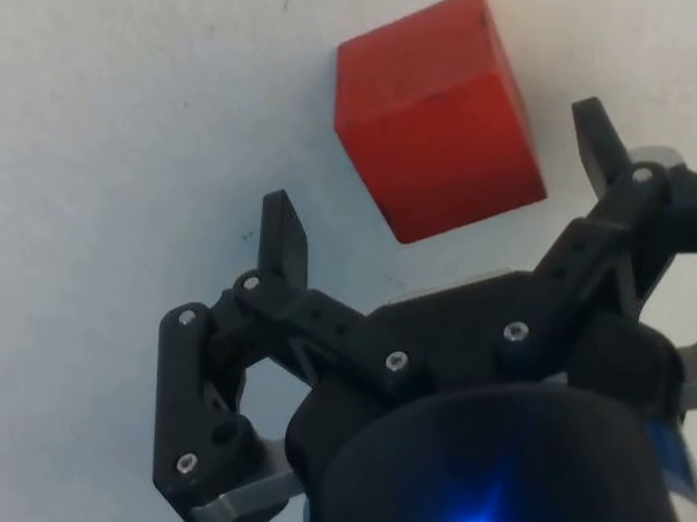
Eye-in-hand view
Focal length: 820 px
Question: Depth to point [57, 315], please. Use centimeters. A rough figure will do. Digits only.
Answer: 36

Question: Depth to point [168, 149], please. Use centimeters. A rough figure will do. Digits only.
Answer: 30

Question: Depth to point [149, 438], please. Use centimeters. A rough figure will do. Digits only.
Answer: 43

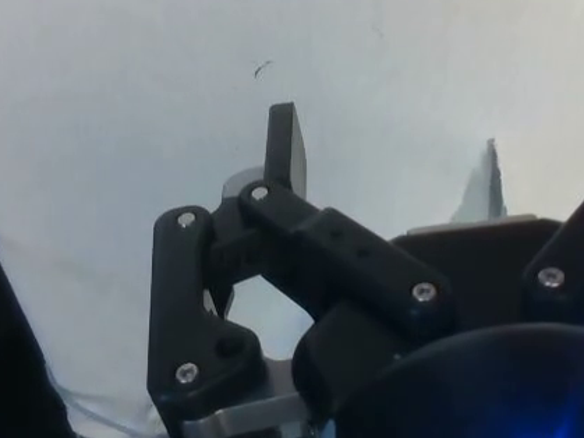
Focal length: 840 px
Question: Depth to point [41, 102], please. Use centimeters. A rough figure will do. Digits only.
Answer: 57

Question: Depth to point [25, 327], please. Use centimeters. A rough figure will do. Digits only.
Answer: 98

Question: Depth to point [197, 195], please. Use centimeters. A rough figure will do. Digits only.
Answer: 61

